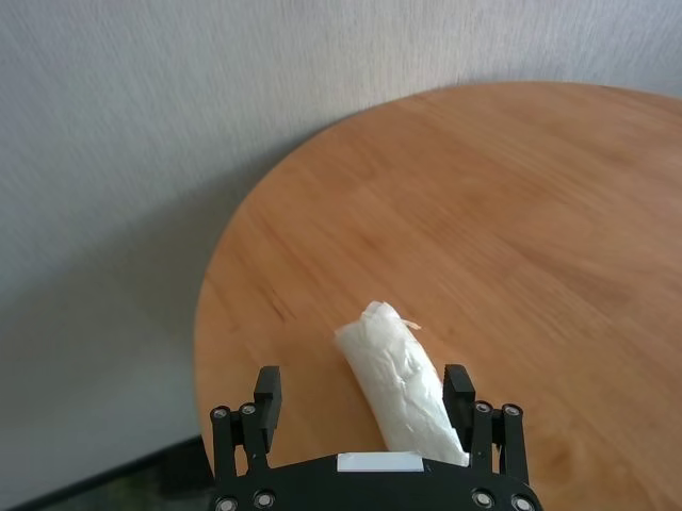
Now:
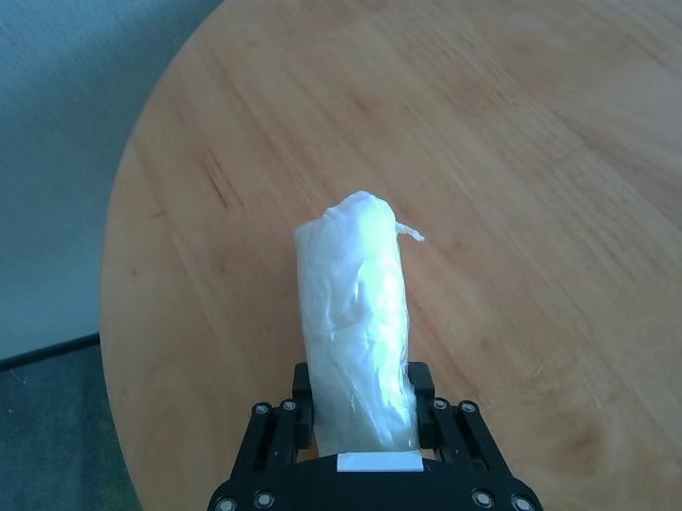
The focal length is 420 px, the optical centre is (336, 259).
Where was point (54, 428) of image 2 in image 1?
out of view
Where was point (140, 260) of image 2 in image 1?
[223, 362]
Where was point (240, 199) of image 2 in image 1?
[292, 314]
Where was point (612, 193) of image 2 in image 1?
[548, 288]
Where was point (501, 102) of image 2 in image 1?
[465, 235]
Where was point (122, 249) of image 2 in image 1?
[208, 356]
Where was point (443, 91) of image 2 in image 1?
[425, 230]
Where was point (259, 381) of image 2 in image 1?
[323, 441]
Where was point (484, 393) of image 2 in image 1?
hidden
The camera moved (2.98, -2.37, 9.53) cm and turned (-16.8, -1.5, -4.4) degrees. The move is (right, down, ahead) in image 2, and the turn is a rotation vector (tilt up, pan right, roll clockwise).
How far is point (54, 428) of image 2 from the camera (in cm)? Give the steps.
Same point in image 1: out of view, so can't triangulate
Depth ≈ 92.8 cm
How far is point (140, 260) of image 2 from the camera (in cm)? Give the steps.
Same point in image 1: (223, 362)
Lens distortion: small
With the camera's turn undone = (223, 362) rotated by (16.8, 1.5, 4.4) degrees = (235, 228)
Disparity in x = 235 - 140 = 95 px
Pixels from centre = 235 - 336 = -101 px
Depth = (focal length · move right - pixels from centre · move ahead) / disparity = (420 · 2.98 - (-101) · 9.53) / 95 = (1251.6 - (-962.53)) / 95 = 2214.13 / 95 = 23.3 cm
